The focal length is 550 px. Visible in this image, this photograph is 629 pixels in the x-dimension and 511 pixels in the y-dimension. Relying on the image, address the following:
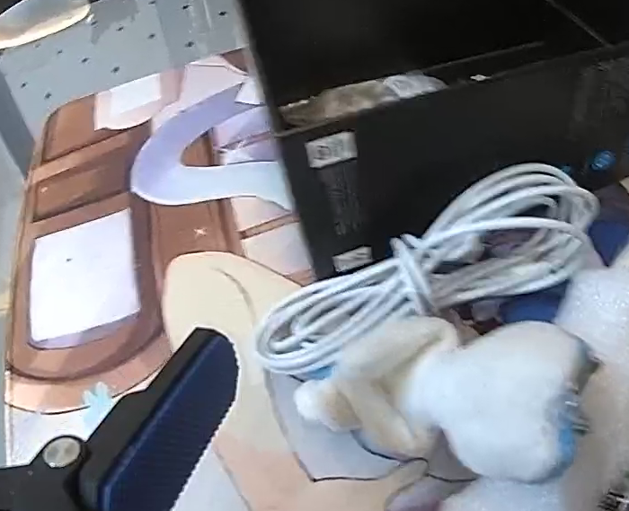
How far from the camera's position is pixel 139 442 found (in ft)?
0.268

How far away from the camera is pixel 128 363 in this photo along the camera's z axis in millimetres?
203

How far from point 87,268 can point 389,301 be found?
14.4 cm

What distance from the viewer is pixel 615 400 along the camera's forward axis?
0.383 feet

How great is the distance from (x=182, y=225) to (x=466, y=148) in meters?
0.131

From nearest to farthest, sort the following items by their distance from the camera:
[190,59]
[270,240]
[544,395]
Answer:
1. [544,395]
2. [270,240]
3. [190,59]

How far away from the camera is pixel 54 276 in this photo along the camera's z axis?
0.238m

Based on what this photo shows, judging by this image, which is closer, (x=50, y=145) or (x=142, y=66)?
(x=50, y=145)

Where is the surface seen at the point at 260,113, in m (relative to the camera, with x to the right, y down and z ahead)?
(-0.030, -0.073, 0.286)

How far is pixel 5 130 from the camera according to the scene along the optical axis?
0.336 meters

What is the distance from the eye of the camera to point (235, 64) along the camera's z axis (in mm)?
323

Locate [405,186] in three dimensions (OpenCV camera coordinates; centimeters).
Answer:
(3.0, -2.3, 17.8)

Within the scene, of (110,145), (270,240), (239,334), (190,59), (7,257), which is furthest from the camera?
(190,59)

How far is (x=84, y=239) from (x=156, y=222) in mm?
39

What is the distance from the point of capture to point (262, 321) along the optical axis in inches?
7.50

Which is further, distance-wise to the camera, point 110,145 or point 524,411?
point 110,145

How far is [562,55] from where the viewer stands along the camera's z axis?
0.270 m

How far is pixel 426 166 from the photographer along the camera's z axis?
175 millimetres

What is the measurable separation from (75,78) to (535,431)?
1.218 ft

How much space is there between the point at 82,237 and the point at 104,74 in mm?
156

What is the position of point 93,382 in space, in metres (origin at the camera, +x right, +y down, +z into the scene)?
(-0.088, 0.050, 0.200)

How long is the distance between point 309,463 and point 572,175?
5.81 inches

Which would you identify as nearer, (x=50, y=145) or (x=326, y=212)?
(x=326, y=212)
